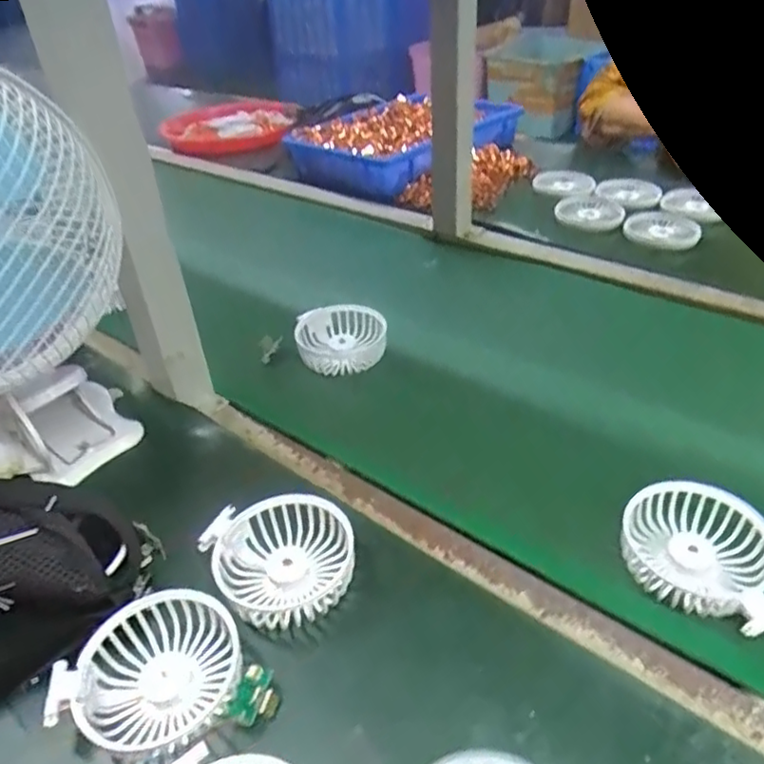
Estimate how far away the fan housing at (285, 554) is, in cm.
41.1
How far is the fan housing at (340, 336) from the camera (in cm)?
63.1
